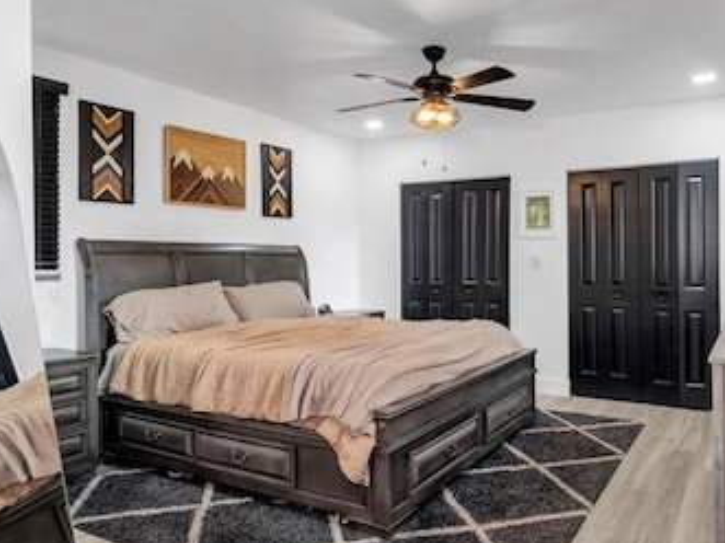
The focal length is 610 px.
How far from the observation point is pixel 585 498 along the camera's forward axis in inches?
118

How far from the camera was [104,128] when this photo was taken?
4379mm

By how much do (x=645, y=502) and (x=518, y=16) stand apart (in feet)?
8.55

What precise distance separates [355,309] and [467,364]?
10.6 ft

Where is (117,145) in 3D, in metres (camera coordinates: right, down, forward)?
(-1.69, -0.88, 4.46)

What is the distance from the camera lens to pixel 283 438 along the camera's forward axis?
306 centimetres

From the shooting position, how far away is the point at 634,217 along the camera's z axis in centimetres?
501

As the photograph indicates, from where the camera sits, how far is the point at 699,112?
15.5 ft

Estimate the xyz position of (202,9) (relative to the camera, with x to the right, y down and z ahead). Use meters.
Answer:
(-0.83, -1.39, 3.33)

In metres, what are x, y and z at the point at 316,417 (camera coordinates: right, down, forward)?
(-0.20, 0.70, 2.96)

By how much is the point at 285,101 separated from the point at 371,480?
11.2ft

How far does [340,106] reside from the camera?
5.25 metres

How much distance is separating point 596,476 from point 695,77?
2.91 metres

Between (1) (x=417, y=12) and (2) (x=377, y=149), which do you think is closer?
(1) (x=417, y=12)

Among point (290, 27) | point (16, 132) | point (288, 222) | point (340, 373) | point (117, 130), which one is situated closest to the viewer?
point (16, 132)

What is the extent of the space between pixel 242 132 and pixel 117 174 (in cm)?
130

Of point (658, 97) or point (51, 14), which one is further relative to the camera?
point (658, 97)

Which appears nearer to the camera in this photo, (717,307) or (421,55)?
(421,55)

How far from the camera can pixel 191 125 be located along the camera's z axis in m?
4.99

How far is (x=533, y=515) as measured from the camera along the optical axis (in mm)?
2831

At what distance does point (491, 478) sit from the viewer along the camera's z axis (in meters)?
3.32

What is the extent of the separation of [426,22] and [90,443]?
3.05m

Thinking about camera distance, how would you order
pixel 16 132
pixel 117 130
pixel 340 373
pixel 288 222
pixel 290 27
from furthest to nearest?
pixel 288 222 > pixel 117 130 > pixel 290 27 > pixel 340 373 > pixel 16 132
